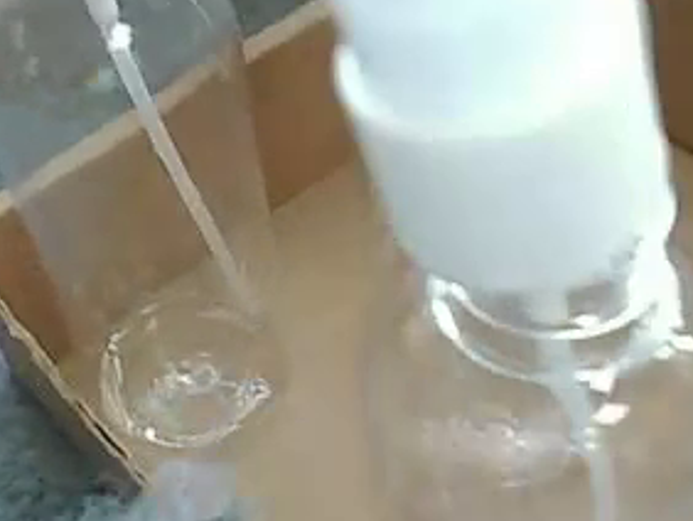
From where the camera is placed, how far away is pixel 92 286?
20.9 cm

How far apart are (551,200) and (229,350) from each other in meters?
0.145

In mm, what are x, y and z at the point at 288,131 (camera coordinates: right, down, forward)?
(-13, -29, 254)

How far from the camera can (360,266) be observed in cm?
25.1

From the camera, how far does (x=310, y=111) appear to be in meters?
0.256

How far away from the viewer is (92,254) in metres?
0.199

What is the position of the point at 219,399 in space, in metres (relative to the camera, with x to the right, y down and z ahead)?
(-0.026, 0.029, 0.227)

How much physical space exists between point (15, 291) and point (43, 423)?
1.22 inches

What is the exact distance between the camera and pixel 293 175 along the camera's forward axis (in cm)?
26.3

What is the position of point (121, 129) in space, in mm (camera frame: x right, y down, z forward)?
(-36, -21, 177)

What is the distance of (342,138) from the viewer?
10.48 inches

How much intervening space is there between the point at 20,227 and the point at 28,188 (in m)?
0.037

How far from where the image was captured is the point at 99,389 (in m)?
0.230

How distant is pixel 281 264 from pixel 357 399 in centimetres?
4.2

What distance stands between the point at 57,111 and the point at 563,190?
9.7cm

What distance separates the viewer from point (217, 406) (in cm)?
22.6

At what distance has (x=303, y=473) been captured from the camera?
0.215m
